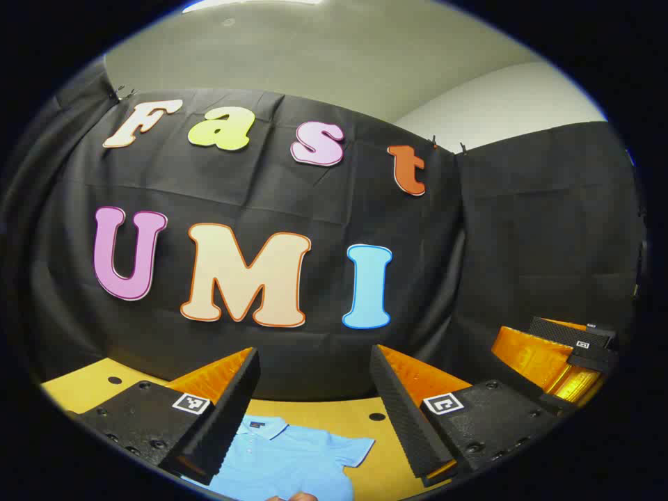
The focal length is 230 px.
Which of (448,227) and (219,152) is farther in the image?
(448,227)

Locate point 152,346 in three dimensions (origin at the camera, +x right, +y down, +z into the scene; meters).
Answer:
(-0.498, 0.306, 0.407)

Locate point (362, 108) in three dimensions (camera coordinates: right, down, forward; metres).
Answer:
(0.294, -1.522, 1.689)

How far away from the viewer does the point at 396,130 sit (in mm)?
855

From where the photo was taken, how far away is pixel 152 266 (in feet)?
1.47

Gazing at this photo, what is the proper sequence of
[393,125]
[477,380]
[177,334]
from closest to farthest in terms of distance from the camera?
[177,334] → [477,380] → [393,125]

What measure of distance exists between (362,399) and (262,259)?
24.71 inches

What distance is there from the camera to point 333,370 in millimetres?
550

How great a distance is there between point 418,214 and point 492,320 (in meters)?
0.49

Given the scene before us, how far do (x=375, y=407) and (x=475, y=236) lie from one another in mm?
746

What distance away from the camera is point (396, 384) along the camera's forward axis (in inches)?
3.52

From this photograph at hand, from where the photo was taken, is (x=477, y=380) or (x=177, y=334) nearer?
(x=177, y=334)

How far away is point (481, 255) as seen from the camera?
65.1 cm

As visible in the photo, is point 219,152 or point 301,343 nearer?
point 301,343

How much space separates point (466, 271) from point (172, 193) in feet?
3.26

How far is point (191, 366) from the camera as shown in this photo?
0.44 metres

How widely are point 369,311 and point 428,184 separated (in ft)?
1.97

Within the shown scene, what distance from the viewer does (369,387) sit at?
581mm

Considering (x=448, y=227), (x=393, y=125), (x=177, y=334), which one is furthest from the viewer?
(x=393, y=125)

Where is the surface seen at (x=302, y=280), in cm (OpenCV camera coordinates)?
(-8.4, 9.2, 58.4)

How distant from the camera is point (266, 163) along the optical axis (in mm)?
652

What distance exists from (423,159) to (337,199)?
48.9cm

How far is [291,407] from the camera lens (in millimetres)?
508
